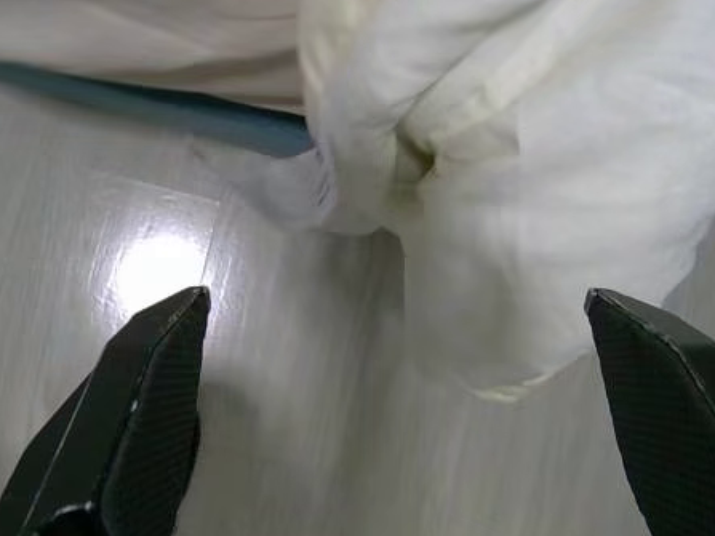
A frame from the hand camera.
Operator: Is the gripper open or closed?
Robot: It is open.
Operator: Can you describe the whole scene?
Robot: A bunched-up piece of white, cloth-like material fills the upper right, and paler fabric with a blue-grey edge or bar runs along the upper left. Below is a smooth grey floor with a bright reflection of light on the left. Two black gripper jaws reach in from the bottom left and bottom right.
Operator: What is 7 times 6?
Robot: Seven times six is 42.
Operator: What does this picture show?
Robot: It shows crumpled white fabric hanging or lying over a shiny grey floor, with the two dark jaws of a gripper at the lower edges.
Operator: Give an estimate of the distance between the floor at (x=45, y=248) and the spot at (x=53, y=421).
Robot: 59.5 cm
